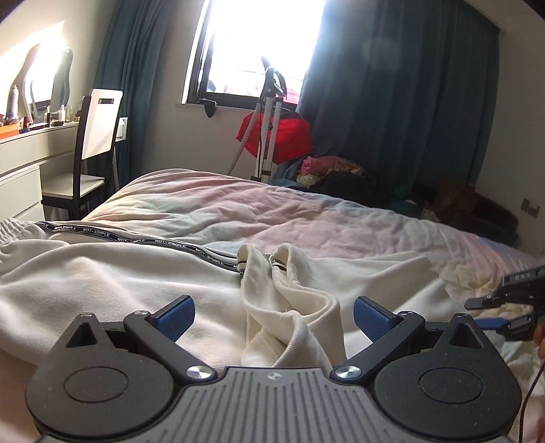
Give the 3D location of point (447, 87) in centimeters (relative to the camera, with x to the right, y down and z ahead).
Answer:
(130.4, -114.1, 135.4)

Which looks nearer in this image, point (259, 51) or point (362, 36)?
point (362, 36)

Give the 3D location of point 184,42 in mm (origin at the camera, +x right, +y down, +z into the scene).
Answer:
(-673, -1416, 1349)

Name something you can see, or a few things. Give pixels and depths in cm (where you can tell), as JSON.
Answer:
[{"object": "white dresser", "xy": [20, 164]}, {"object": "garment steamer", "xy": [268, 119], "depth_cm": 108.1}, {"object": "bed", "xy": [306, 217], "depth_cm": 58.2}, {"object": "chair", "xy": [91, 150], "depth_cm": 99.5}]

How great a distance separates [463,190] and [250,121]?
150.9 cm

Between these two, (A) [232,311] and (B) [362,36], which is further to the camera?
(B) [362,36]

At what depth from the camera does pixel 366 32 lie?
1.222 meters

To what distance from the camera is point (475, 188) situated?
1.678 meters

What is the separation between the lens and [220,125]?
160.4 centimetres

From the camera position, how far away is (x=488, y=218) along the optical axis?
1.373 meters

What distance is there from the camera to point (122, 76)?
1298mm

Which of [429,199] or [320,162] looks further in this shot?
[429,199]

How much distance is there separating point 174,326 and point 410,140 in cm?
192.5

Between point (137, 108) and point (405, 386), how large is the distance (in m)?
1.993

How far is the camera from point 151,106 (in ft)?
5.030

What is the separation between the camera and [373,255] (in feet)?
1.593

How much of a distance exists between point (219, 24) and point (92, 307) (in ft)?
6.868

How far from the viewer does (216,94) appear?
158.5 centimetres
